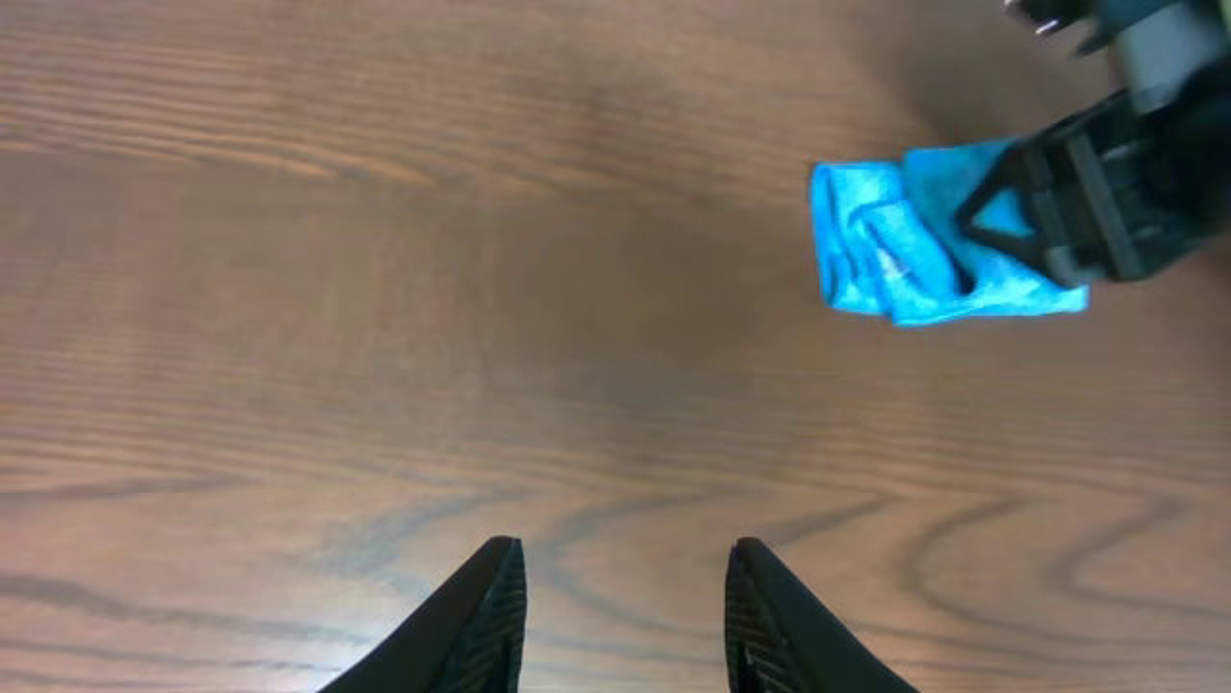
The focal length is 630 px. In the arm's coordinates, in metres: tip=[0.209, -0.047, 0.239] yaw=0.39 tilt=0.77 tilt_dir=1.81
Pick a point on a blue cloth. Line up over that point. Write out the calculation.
Blue cloth: pixel (908, 272)
Going straight down, the gripper lands at: (547, 550)
Error right in the picture ≈ 0.207 m
Error up in the picture ≈ 0.160 m
Picture right, in the arm's axes = (cos(yaw), sin(yaw)) = (cos(0.39), sin(0.39)) = (0.925, 0.380)
Picture up, in the arm's axes = (-sin(yaw), cos(yaw)) = (-0.380, 0.925)
Move = error right × picture right + error up × picture up = 0.207 × (0.925, 0.380) + 0.160 × (-0.380, 0.925) = (0.131, 0.227) m
New position = tip + move = (0.209, -0.047) + (0.131, 0.227) = (0.340, 0.180) m
Distance to move = √(0.131² + 0.227²) = 0.262 m
Lined up already (within 0.02 m)? 0.262 ≥ 0.02, so no
